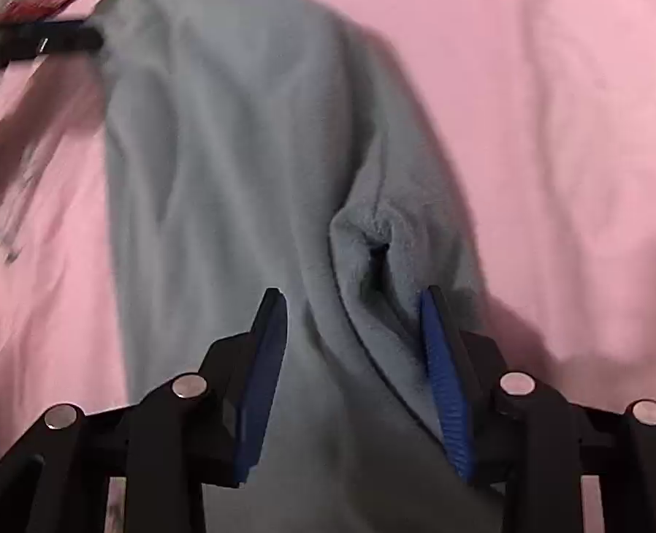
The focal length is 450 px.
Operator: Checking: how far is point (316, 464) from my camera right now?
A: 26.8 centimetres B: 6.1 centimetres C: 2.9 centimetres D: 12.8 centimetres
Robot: D
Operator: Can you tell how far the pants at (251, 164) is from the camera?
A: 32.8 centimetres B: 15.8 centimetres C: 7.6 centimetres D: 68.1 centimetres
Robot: B
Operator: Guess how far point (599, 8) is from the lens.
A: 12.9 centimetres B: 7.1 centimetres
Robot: A
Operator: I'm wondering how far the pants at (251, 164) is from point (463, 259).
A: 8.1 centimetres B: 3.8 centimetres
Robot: A
